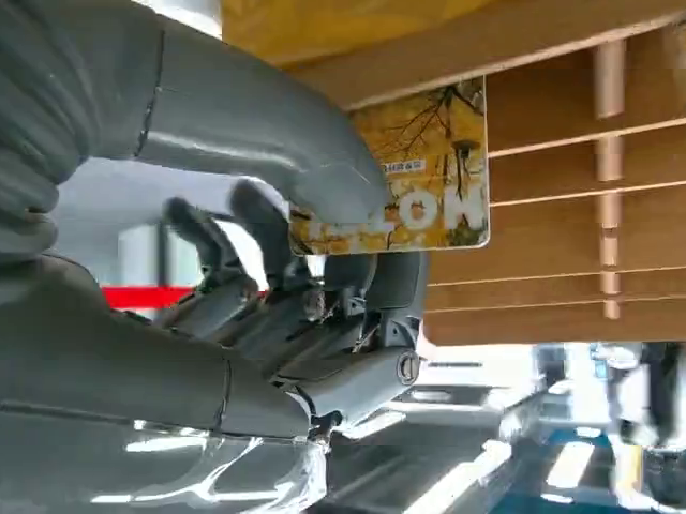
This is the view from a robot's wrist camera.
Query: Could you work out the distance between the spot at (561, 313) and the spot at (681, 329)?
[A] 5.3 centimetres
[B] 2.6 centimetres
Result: [A]
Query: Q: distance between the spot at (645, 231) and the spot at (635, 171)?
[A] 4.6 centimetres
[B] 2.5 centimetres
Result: [A]
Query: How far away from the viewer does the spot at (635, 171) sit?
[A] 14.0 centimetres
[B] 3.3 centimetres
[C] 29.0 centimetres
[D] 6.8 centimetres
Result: [A]
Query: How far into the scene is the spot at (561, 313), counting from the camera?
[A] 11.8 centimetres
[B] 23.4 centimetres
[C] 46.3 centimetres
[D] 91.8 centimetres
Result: [B]
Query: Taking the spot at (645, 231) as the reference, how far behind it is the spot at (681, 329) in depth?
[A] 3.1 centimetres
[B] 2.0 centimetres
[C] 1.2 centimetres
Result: [A]
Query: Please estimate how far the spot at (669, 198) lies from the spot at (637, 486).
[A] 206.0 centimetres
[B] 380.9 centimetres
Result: [A]
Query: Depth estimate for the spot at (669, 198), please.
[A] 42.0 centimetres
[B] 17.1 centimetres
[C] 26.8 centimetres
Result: [B]
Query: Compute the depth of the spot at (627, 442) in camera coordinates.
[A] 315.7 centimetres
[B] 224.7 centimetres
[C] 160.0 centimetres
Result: [C]
